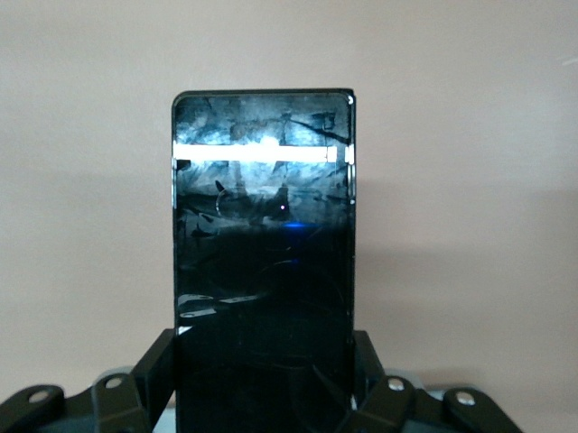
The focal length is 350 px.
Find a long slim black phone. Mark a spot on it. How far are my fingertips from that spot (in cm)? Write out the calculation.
Where the fingertips would meet: pixel (268, 345), depth ≈ 16.4 cm
Long slim black phone: pixel (264, 158), depth ≈ 13.6 cm
Ahead = object depth - fingertip depth = 13.6 - 16.4 = -2.8 cm
Right of the fingertips ≈ 0.0 cm
Down from the fingertips ≈ -8.3 cm
Straight-line distance = √(ahead² + right² + down²) = √((-2.8)² + 0.0² + (-8.3)²) = 8.8 cm
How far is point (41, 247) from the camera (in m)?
0.299
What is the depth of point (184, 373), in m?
0.142
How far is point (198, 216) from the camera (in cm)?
13.8
